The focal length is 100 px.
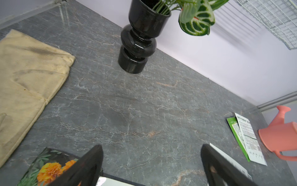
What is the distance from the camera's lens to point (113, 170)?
0.201 meters

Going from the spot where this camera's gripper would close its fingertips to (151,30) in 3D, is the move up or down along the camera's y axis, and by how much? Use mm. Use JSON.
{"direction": "up", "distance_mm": 182}

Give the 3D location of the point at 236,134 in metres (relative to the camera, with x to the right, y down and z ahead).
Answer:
(0.341, 0.157, 0.411)

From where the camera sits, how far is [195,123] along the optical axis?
354mm

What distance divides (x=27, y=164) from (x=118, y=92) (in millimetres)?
192

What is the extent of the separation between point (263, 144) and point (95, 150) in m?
0.697

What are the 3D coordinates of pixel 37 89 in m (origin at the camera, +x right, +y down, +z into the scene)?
(-0.223, -0.003, 0.206)

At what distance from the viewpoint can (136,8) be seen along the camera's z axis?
218 millimetres

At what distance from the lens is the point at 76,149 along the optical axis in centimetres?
19.4

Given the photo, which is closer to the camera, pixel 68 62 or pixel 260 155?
pixel 68 62

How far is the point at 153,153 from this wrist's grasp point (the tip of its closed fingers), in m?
0.176

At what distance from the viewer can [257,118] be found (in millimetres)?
574

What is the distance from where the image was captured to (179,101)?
37.6 cm

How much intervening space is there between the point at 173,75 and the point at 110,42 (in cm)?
26.3

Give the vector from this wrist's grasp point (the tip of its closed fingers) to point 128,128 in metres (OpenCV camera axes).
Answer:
(-0.053, 0.032, 0.156)

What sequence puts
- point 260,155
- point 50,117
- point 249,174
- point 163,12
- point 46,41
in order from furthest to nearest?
point 260,155 > point 249,174 > point 46,41 > point 163,12 > point 50,117

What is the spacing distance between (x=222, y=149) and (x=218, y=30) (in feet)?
1.388

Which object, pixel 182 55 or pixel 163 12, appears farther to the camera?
pixel 182 55

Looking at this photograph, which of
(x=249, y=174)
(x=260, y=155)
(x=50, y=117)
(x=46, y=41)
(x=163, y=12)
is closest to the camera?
(x=50, y=117)

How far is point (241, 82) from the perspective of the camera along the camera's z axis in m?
0.570

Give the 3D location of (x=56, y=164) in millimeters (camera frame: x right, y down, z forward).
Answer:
(-153, 112, 171)

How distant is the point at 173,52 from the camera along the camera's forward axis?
0.510 m

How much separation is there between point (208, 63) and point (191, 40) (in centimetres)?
14.6

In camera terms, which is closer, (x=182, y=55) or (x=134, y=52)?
(x=134, y=52)

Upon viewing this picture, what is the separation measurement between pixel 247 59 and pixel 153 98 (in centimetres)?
49.5

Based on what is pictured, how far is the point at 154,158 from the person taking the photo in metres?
0.245

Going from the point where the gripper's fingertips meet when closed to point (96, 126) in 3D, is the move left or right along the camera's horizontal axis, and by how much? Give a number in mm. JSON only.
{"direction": "left", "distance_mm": 116}
